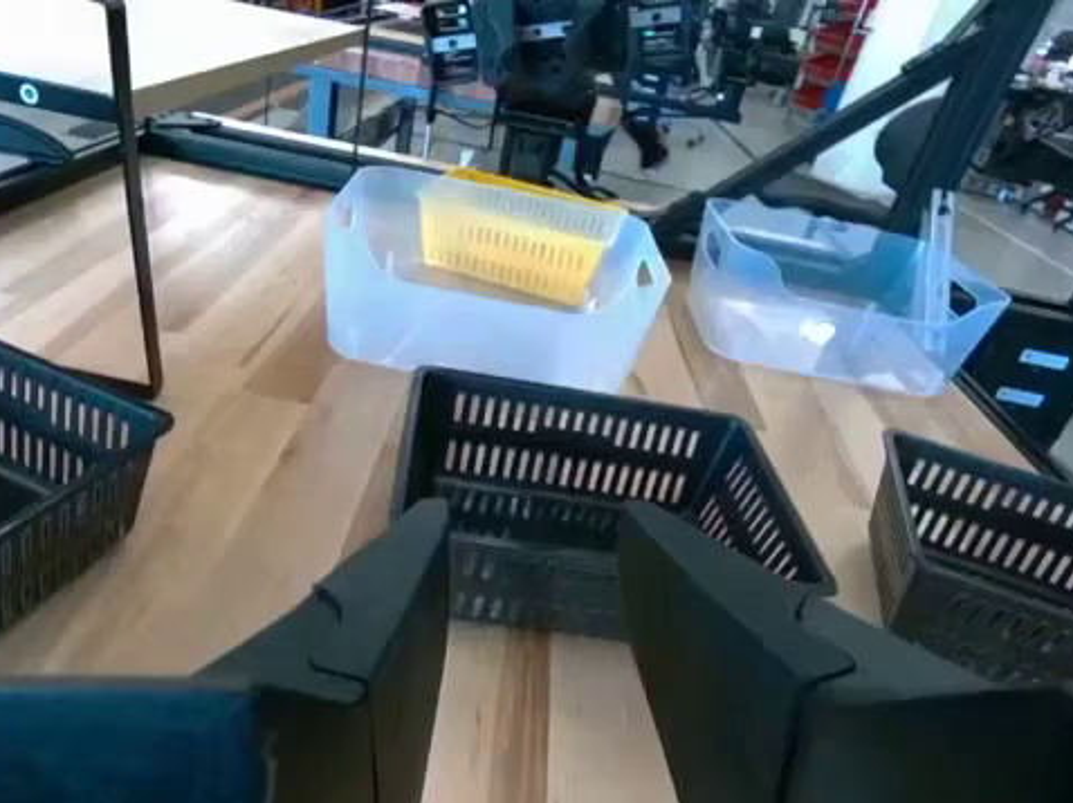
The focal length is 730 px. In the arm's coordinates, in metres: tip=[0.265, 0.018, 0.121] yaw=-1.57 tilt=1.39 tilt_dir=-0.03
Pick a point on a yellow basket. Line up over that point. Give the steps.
Yellow basket: pixel (512, 234)
Spot straight below the gripper: below the picture
Gap right in the picture: about 0.026 m
Gap up in the picture: about 0.438 m
Picture right, in the arm's axes = (cos(yaw), sin(yaw)) = (cos(-1.57), sin(-1.57)) = (0.001, -1.000)
Picture up, in the arm's axes = (-sin(yaw), cos(yaw)) = (1.000, 0.001)
Move = gap right * picture right + gap up * picture up = 0.026 * (0.001, -1.000) + 0.438 * (1.000, 0.001) = (0.438, -0.026) m
Target = tip + move = (0.265, 0.018) + (0.438, -0.026) = (0.703, -0.008) m
Length of the move = sqrt(0.438^2 + (-0.026)^2) = 0.439 m
Lined up before the move (within 0.02 m)? 0.439 >= 0.02, so no
